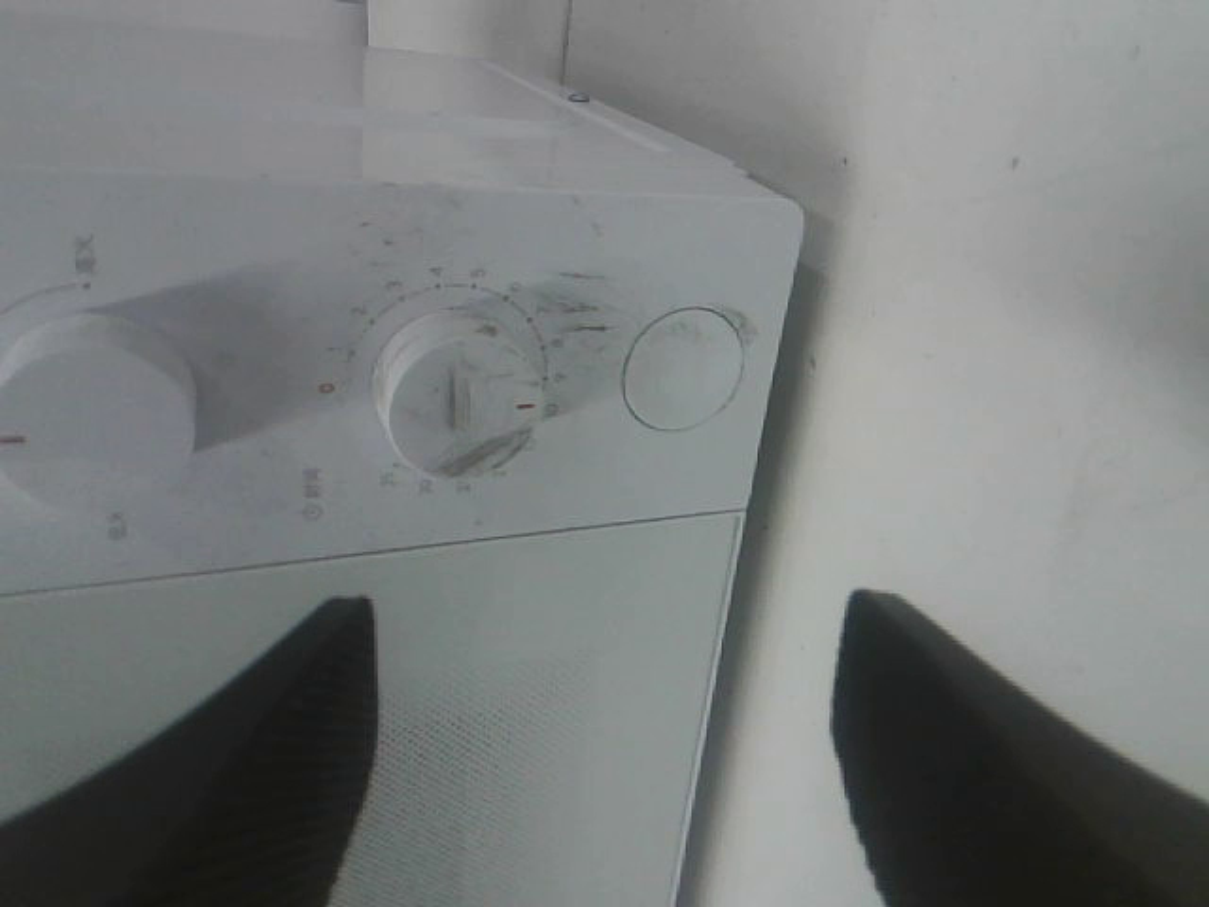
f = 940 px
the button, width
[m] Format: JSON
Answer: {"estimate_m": 0.035}
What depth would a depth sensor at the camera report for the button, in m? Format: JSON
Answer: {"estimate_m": 0.248}
